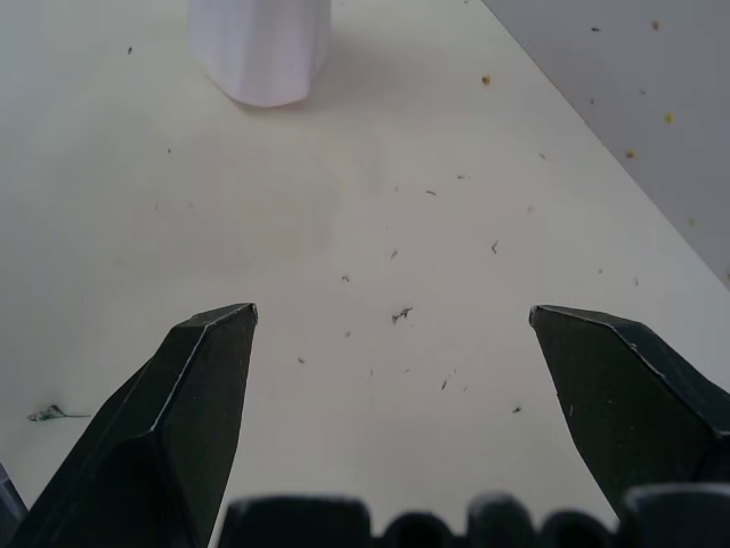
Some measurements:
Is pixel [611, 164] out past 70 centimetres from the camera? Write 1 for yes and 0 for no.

0

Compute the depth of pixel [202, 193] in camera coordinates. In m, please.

0.254 metres

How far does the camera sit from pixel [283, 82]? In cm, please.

25.6 centimetres

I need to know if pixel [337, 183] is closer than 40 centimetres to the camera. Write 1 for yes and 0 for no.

1

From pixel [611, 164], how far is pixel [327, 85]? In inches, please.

9.1 inches

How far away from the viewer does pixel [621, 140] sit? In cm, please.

36.7 centimetres

